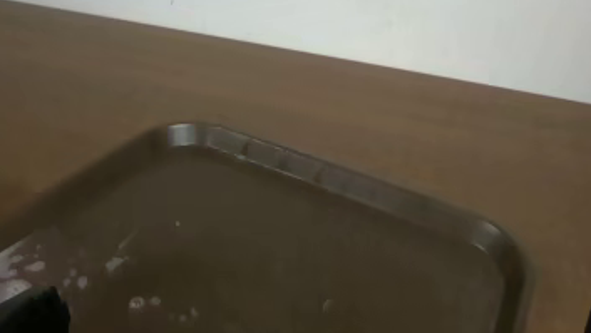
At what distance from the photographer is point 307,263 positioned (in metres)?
0.352

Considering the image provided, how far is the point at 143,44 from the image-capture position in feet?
2.100

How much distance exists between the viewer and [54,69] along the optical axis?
569 mm

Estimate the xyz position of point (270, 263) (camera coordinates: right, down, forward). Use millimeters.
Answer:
(-15, 60, 350)

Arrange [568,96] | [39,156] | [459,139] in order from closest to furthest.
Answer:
1. [39,156]
2. [459,139]
3. [568,96]

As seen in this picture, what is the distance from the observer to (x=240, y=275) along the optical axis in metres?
0.340

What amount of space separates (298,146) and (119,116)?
16.6 centimetres

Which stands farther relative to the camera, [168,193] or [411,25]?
[411,25]

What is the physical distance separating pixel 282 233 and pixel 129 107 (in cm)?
22.4

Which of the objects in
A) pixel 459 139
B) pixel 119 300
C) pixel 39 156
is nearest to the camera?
pixel 119 300

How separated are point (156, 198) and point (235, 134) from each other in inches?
3.43

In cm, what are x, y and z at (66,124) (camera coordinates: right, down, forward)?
(-19.8, -3.7, 47.9)

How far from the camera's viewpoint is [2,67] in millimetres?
564

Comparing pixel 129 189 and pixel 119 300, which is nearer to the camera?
pixel 119 300

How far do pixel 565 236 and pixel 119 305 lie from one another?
30.6 centimetres

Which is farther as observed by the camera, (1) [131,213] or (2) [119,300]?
(1) [131,213]

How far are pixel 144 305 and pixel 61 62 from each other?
36.4 cm

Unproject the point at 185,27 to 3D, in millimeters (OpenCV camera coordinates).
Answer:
(-139, -177, 685)

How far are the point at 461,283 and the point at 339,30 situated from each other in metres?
0.372

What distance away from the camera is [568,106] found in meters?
0.576

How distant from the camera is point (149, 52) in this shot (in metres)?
0.618

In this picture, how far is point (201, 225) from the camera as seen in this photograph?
0.376m

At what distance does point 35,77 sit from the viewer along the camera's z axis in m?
0.551
